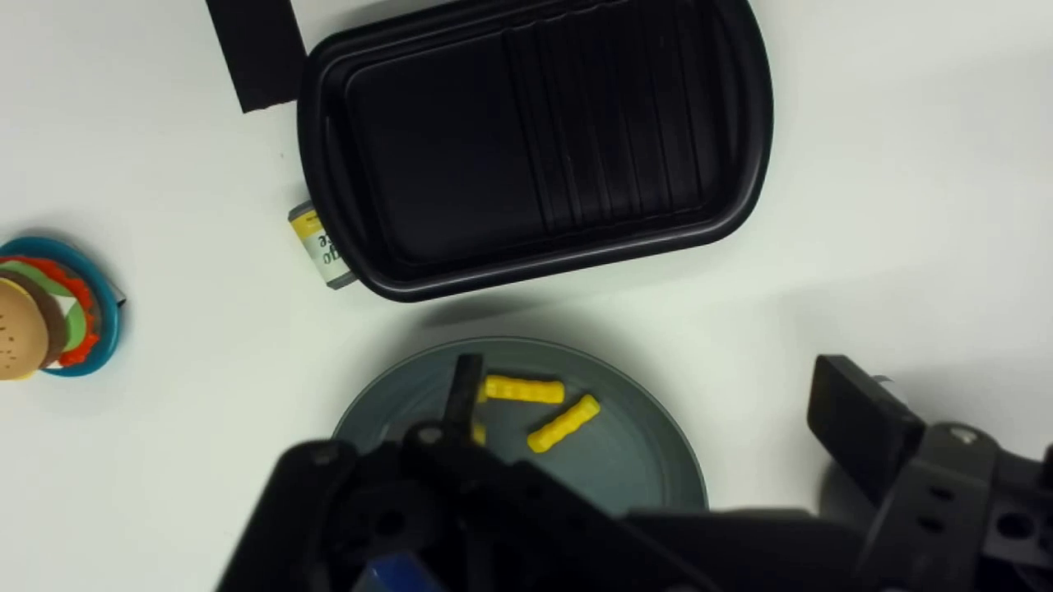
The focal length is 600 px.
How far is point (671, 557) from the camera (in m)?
0.077
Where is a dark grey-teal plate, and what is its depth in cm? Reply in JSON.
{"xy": [627, 463], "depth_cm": 40.4}
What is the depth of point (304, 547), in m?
0.087
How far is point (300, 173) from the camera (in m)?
0.375
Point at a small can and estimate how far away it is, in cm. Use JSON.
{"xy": [338, 276], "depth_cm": 36.6}
